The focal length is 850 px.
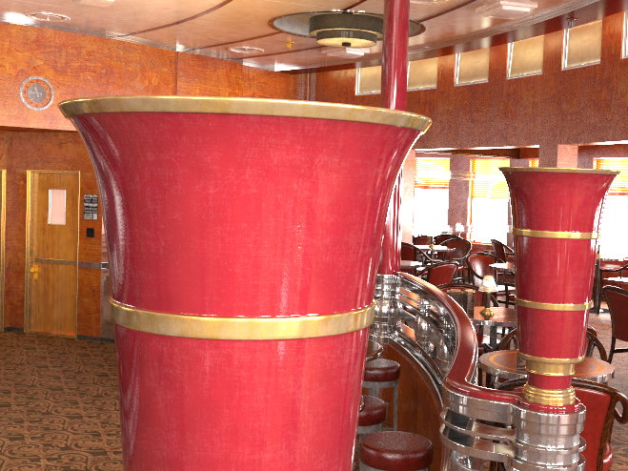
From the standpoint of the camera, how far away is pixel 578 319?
8.66 feet

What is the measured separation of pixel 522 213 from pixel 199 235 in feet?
6.65

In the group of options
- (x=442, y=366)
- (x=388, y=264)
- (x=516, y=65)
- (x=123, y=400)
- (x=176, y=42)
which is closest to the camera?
(x=123, y=400)

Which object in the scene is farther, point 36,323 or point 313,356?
point 36,323

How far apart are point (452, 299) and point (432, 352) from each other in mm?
625

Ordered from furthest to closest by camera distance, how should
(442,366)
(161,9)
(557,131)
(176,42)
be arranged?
(176,42), (557,131), (161,9), (442,366)

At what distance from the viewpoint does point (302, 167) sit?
2.51ft

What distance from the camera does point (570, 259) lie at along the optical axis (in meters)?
2.60

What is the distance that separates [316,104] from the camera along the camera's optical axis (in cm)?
73

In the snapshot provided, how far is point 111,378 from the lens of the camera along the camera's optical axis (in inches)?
326

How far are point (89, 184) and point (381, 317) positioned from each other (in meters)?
4.86

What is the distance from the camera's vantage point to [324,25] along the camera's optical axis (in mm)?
8549

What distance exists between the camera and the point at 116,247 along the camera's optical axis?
2.74 ft

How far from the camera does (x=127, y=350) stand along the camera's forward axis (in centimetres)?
84

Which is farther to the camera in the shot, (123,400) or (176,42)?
(176,42)

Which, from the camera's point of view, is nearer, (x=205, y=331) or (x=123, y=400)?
(x=205, y=331)

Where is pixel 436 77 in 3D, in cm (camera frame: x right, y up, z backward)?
(162, 207, -1101)

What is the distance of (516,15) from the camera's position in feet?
24.8

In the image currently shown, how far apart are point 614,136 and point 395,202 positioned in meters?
2.80

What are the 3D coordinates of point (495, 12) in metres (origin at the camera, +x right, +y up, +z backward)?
(1.64, 2.01, -7.53)

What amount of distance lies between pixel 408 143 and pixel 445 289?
18.7 feet

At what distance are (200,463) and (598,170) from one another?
2.02 m

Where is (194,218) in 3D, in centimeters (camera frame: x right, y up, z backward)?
(-11, 2, -77)
